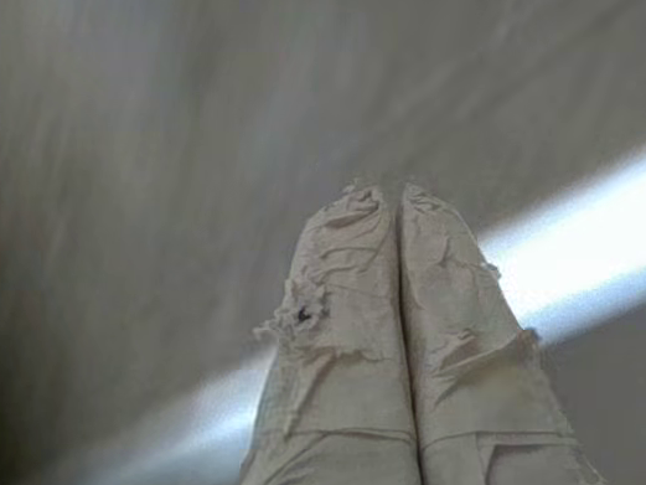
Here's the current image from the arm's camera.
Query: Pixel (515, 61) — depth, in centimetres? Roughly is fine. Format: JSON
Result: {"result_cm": 29}
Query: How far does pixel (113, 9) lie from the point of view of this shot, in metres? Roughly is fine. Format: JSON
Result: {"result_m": 0.46}
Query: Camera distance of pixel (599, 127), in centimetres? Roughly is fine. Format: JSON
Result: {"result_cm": 28}
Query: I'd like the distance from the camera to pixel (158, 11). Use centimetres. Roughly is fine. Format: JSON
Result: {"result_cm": 43}
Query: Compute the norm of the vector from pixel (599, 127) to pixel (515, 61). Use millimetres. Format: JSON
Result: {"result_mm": 40}
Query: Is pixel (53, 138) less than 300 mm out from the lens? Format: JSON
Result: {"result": false}
